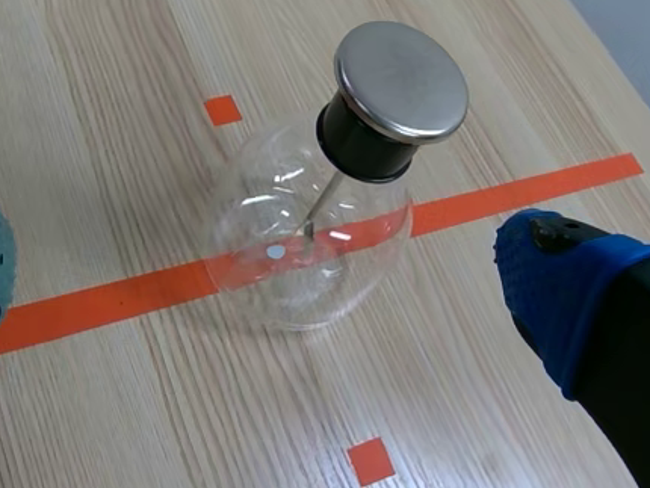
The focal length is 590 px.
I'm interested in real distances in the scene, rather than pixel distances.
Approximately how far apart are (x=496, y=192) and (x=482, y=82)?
10.2 cm

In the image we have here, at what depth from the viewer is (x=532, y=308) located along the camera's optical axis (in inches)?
3.95

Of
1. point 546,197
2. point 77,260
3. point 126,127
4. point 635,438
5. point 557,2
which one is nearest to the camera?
point 635,438

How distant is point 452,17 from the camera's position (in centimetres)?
47.7

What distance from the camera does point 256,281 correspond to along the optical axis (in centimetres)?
31.9

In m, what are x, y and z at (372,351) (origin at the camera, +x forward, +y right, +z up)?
(0.323, 0.025, -0.058)

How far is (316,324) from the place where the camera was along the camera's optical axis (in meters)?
0.319

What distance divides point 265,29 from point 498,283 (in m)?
0.232

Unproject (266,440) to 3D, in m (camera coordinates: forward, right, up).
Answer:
(0.285, -0.028, -0.093)

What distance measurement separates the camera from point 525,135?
1.439 ft

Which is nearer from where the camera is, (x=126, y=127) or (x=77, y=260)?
(x=77, y=260)

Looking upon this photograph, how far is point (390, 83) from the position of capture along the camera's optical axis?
20.2cm

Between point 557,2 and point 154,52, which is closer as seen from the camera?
point 154,52

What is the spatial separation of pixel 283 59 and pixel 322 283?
164mm

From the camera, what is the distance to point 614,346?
8.4cm

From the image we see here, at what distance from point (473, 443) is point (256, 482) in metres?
0.118

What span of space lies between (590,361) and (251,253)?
0.249 metres

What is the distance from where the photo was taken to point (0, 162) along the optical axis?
30.3cm

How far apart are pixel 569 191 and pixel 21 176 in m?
0.356

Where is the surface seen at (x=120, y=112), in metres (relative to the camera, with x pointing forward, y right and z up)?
(0.339, -0.119, 0.077)

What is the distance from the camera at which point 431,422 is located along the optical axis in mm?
315

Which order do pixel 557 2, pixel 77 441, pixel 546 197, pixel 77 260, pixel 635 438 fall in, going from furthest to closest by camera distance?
pixel 557 2
pixel 546 197
pixel 77 260
pixel 77 441
pixel 635 438

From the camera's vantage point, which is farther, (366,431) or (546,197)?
(546,197)
